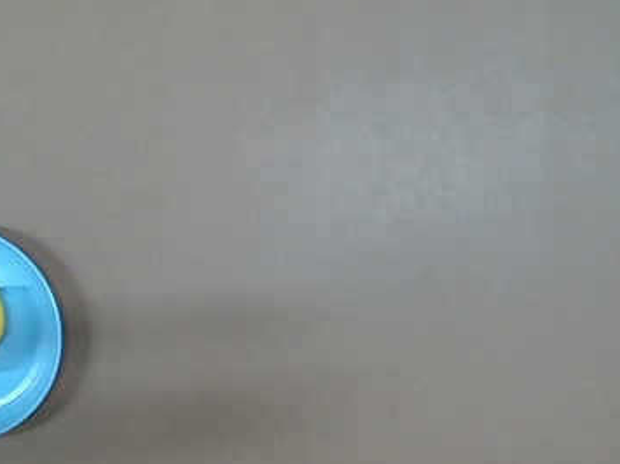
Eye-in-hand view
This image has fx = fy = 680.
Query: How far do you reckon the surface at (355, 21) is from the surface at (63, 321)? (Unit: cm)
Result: Straight line: 37.6 centimetres.
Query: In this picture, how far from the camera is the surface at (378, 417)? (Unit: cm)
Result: The surface at (378, 417) sits about 61.0 centimetres away.
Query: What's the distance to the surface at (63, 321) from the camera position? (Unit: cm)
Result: That's 60.9 centimetres.
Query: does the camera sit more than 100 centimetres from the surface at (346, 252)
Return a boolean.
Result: false
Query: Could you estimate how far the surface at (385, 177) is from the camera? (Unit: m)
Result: About 0.611 metres.
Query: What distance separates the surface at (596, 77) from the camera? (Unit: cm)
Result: 61.2 centimetres from the camera.
